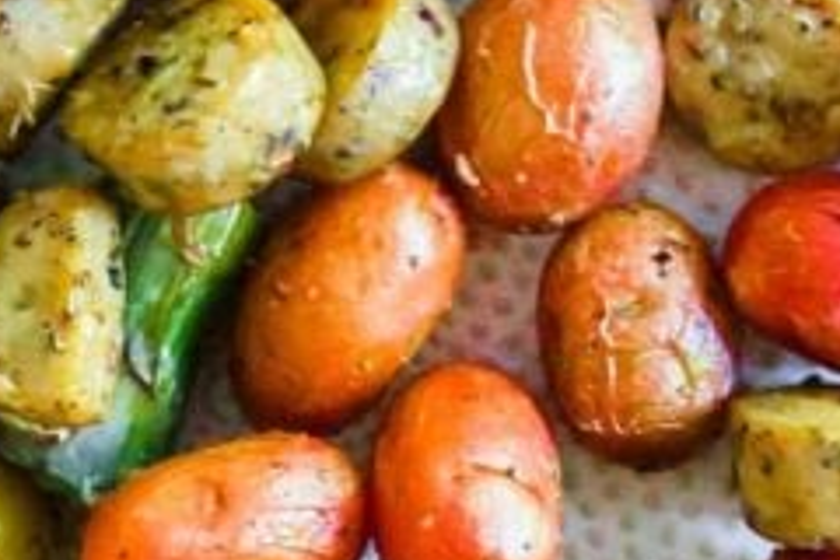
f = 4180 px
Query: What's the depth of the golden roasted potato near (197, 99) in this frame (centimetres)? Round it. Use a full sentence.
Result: Measured from the camera, the golden roasted potato near (197, 99) is 43 cm away.
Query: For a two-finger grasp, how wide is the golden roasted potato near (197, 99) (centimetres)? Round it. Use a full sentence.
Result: Width-wise, the golden roasted potato near (197, 99) comes in at 3 cm.
